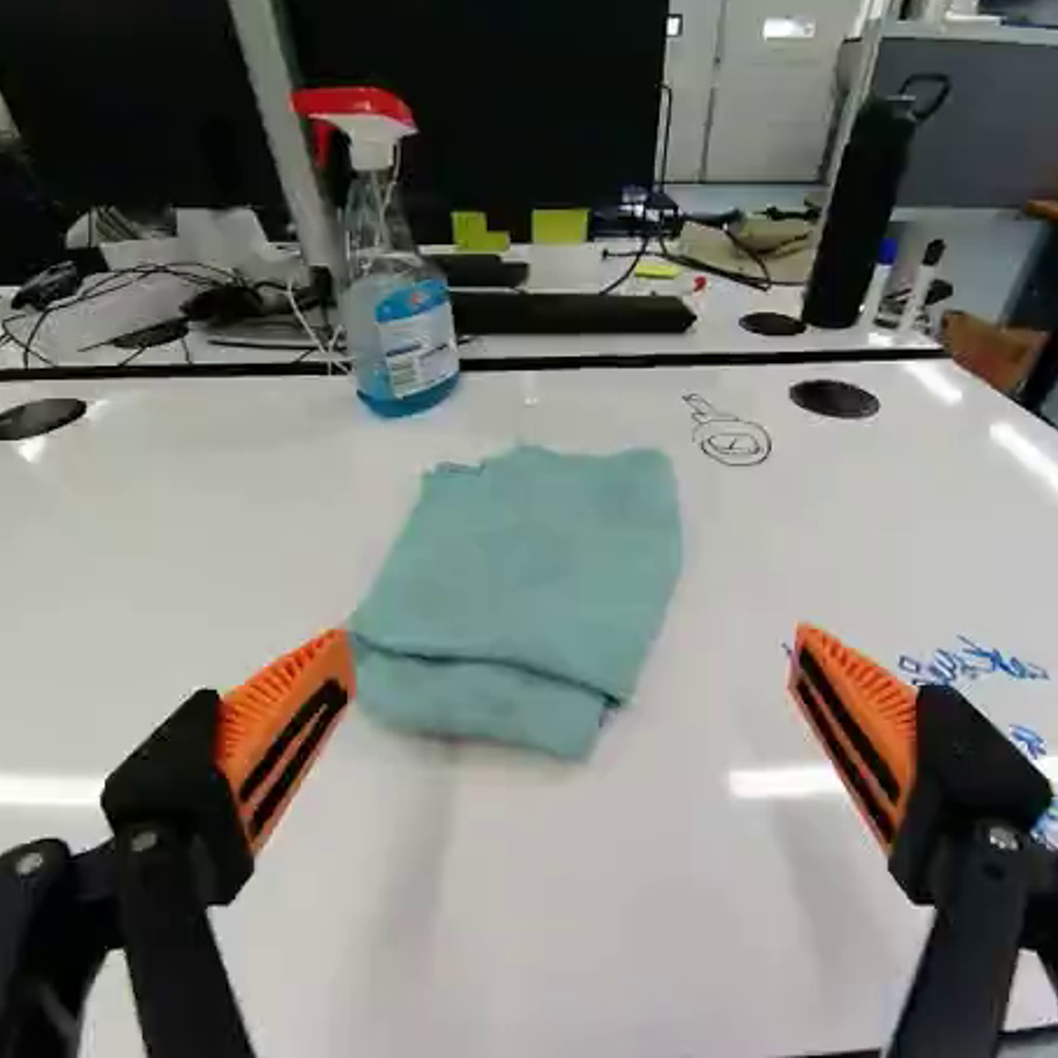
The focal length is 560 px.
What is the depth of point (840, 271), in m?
0.71
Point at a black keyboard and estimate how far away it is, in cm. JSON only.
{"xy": [483, 313], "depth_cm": 72.2}
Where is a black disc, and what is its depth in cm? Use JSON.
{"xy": [33, 418], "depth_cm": 52.5}
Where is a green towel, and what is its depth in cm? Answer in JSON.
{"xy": [509, 621], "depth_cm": 32.3}
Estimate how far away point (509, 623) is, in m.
0.32
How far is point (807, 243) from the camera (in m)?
0.94
